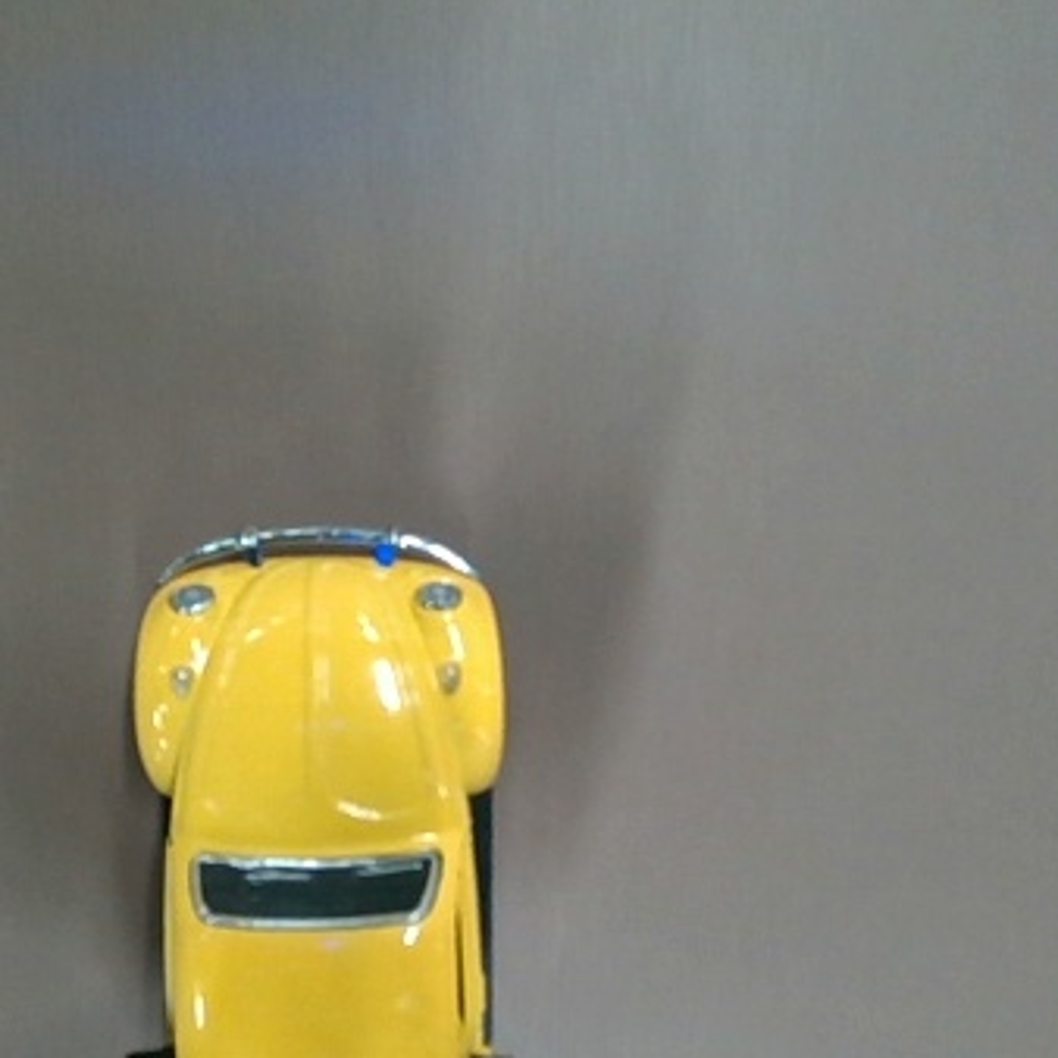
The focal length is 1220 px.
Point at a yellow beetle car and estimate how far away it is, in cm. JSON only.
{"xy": [320, 668], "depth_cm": 13.7}
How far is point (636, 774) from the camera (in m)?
0.170
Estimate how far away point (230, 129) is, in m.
0.152
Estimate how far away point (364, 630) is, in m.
0.138
